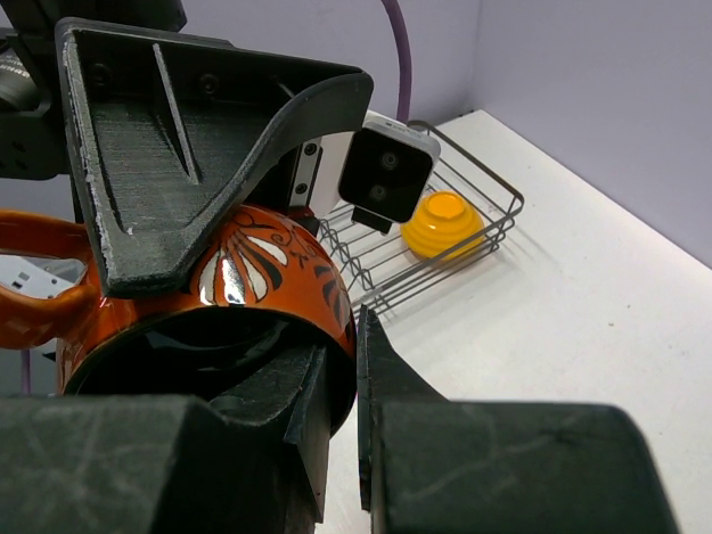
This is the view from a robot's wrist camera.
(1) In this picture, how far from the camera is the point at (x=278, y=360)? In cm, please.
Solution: 9.8 centimetres
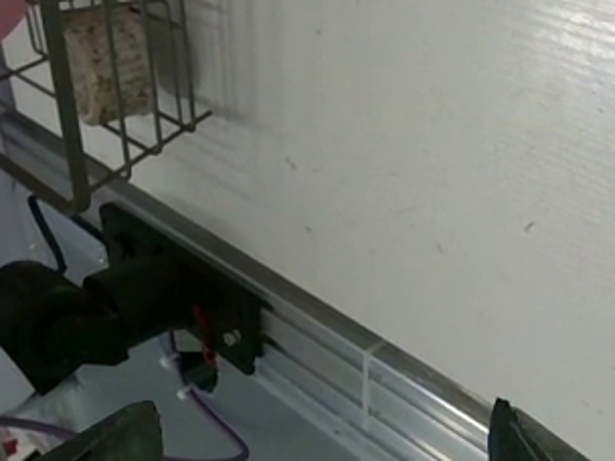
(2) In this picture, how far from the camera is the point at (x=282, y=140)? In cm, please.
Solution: 47.0 centimetres
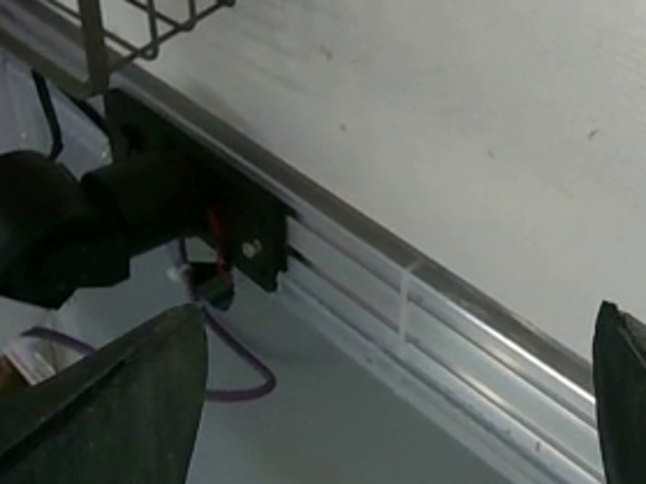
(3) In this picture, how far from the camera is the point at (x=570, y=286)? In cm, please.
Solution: 39.3 centimetres
